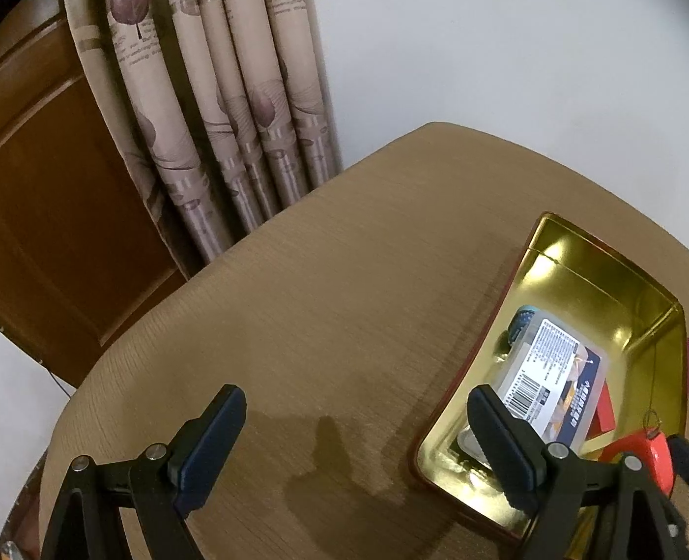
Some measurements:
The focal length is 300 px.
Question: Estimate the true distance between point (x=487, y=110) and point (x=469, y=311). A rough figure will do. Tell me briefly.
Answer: The distance from point (x=487, y=110) to point (x=469, y=311) is 40 cm.

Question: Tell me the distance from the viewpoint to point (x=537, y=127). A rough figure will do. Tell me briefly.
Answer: The distance from the camera to point (x=537, y=127) is 36 cm.

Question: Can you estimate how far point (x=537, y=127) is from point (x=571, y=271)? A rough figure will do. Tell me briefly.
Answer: A string stretched from point (x=571, y=271) to point (x=537, y=127) would measure 29 cm.

